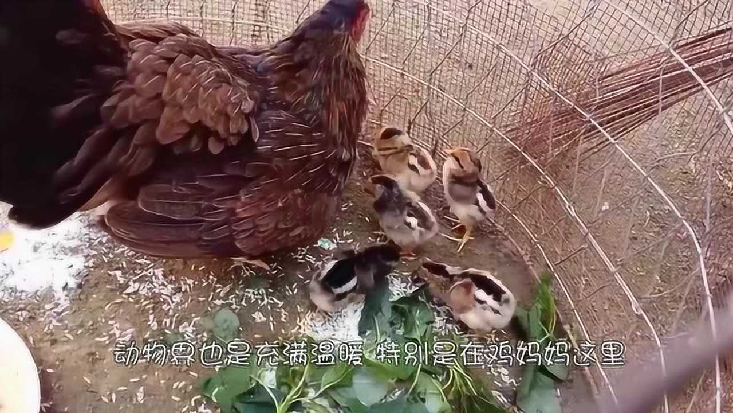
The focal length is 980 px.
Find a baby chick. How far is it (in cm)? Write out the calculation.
Position in the image: (467, 190)
Edge pixels: (458, 148), (462, 248)
Apparent span = sqrt((462 - 458)^2 + (248 - 148)^2) = 100 px
Physical span ≈ 9.5 cm
Depth = focal length * physical span / apparent span = 980 * 9.5 / 100 = 93.1 cm
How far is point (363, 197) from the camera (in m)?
0.97
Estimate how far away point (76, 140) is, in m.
0.69
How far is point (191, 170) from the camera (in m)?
0.77
